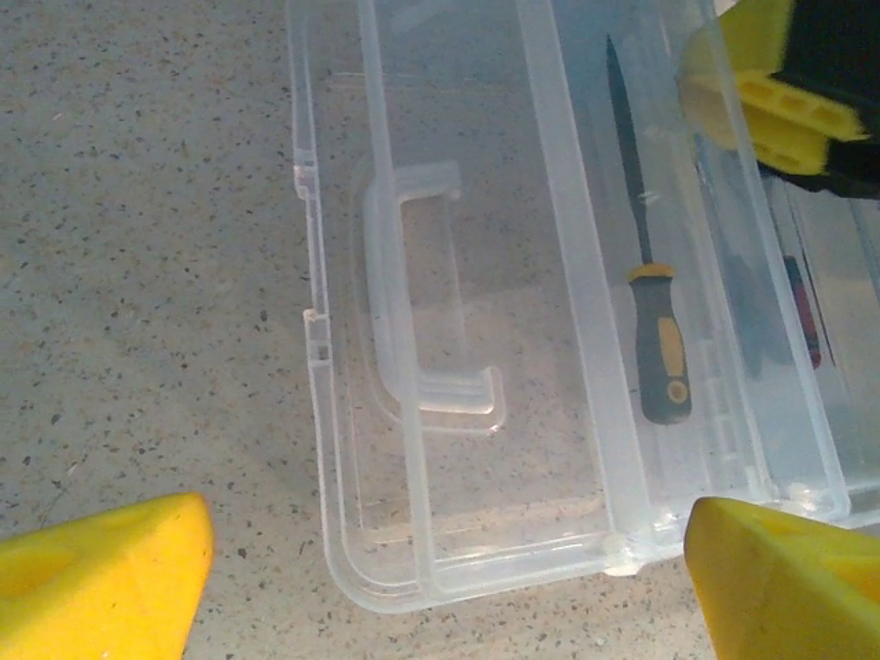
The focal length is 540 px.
Q1. lateral offset of the screwdriver located at x=664, y=385 from the gripper fingers? No need to be exact.
A1. 3 inches to the right, roughly.

Q2. would 5 inches of forward travel leave the gripper short of the screwdriver located at x=664, y=385
Answer yes or no.
A2. no

